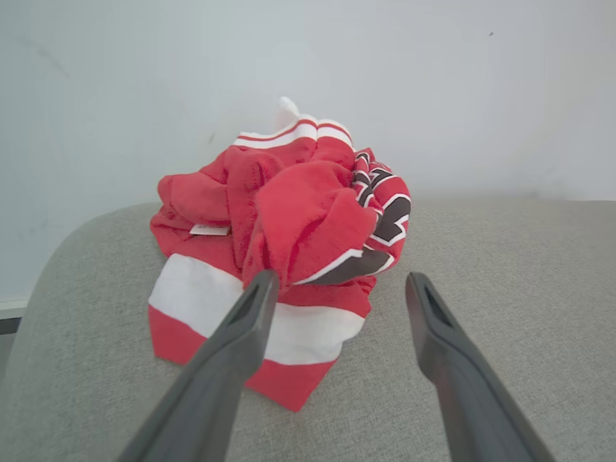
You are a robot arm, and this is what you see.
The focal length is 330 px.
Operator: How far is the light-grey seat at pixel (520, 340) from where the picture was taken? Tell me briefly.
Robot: Around 8.8 inches.
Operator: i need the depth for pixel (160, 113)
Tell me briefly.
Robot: 16.1 inches, roughly.
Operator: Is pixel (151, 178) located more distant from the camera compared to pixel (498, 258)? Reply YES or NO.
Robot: YES
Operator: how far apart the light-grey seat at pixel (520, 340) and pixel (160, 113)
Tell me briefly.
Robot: Around 17.2 inches, point to point.
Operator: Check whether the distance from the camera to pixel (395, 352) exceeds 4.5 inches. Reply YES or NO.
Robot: YES
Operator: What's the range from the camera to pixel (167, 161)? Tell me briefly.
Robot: About 17.4 inches from the camera.
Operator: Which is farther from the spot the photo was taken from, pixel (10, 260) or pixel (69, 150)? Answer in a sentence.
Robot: That's pixel (10, 260).
